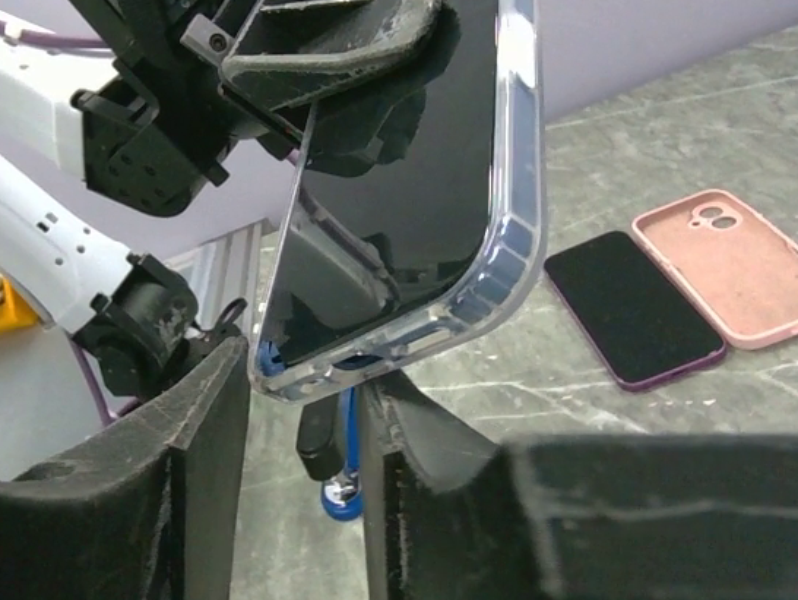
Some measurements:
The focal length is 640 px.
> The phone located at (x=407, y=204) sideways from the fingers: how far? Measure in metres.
right: 0.020 m
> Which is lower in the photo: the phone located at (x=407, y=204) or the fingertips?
the fingertips
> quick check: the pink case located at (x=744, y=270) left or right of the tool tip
right
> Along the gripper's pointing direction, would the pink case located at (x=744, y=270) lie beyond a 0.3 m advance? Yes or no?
no
